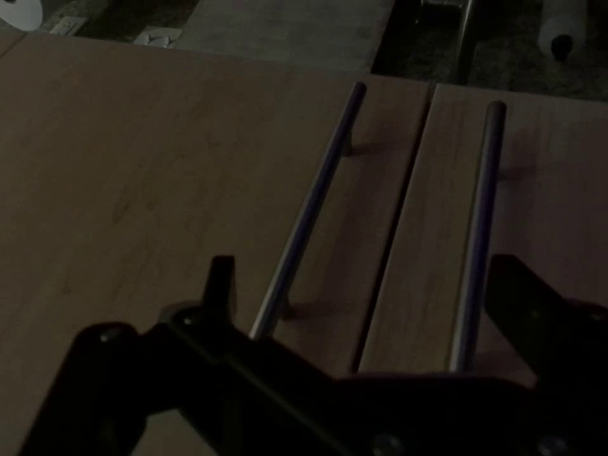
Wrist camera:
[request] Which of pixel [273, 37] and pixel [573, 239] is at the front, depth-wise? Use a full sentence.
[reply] Looking at pixel [273, 37] and pixel [573, 239], the camera sits closer to pixel [573, 239].
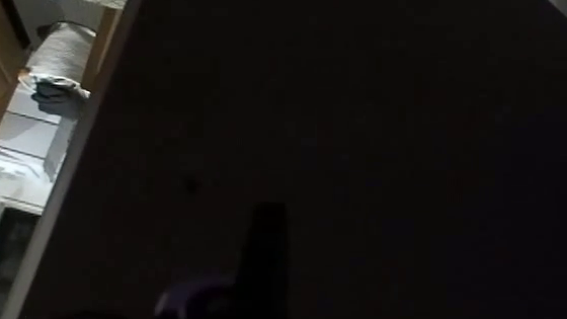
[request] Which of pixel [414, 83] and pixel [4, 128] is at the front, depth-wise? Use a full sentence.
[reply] Looking at pixel [414, 83] and pixel [4, 128], the camera sits closer to pixel [414, 83].
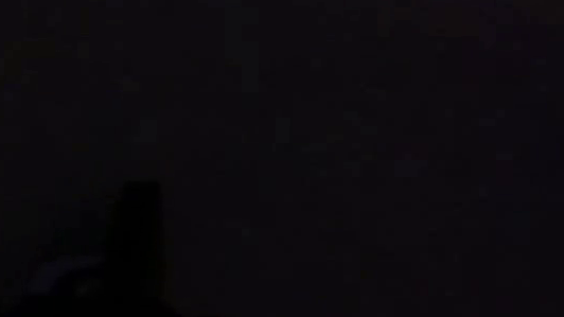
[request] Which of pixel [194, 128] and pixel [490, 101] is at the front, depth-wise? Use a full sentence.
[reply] Looking at pixel [194, 128] and pixel [490, 101], the camera sits closer to pixel [194, 128].
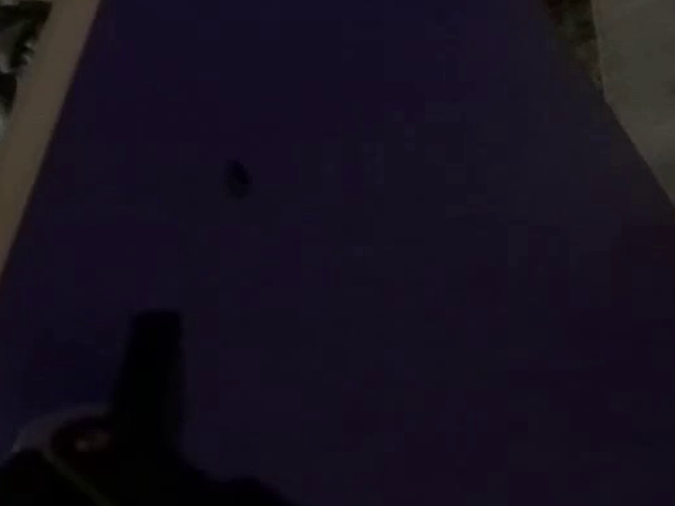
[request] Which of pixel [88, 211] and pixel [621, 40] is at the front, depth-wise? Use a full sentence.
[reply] Looking at pixel [88, 211] and pixel [621, 40], the camera sits closer to pixel [88, 211].
